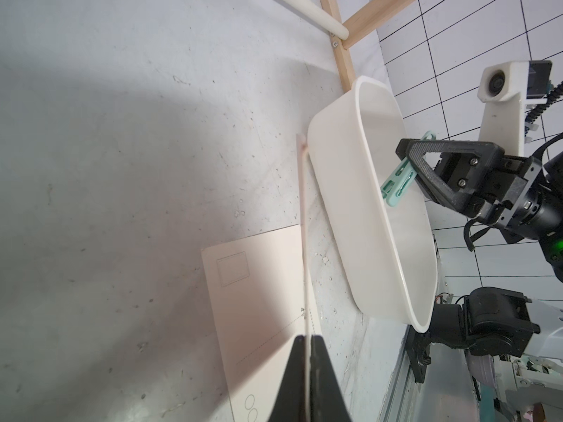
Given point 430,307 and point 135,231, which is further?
point 430,307

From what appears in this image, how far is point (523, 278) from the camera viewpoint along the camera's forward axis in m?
0.516

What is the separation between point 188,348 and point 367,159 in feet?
0.550

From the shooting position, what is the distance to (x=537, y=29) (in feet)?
1.357

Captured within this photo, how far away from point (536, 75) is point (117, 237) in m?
0.340

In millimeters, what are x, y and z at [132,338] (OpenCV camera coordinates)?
(-63, 51, 107)

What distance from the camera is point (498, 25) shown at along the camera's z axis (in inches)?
17.55

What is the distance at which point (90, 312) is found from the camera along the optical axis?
99mm

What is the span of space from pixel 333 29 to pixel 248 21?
142mm

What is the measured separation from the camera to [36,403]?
0.280 feet

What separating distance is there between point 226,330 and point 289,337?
5.6 centimetres

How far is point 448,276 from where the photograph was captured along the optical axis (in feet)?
2.027

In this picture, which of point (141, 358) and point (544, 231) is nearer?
point (141, 358)

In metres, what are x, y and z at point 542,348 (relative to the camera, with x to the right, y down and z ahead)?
(0.368, 0.182, 0.303)

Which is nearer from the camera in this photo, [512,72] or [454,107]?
[512,72]

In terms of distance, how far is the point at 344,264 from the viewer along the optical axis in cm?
24.0

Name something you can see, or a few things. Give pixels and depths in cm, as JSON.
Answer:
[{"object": "teal clothespin", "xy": [399, 183], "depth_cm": 23.6}]

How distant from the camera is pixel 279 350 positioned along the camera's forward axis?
16.5cm
